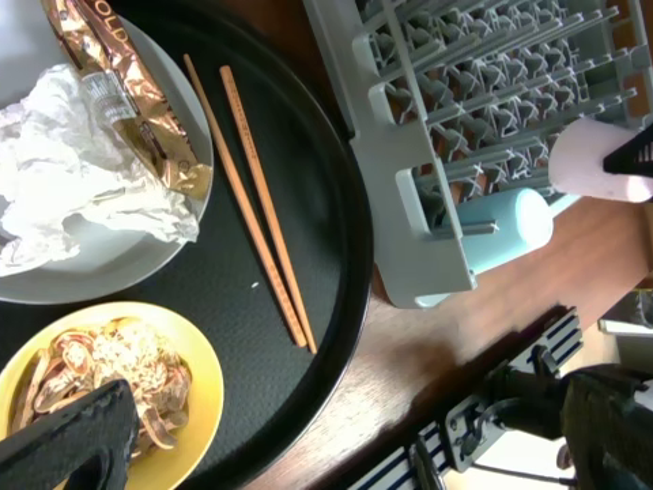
Operator: gripper to the light-blue cup: go left or go right?
Robot: right
Operator: fingertips to the light-blue cup, forward component along the gripper's pointing direction only? Measure in cm. Number only.
Robot: 29.5
Operator: With respect to the gripper, is the round tray located at (x=211, y=286) located on the left or on the right?
Robot: left
Operator: In gripper-forward terms, how far away is the round tray located at (x=211, y=286) from the tips? Measure in cm. Number only.
Robot: 21.1
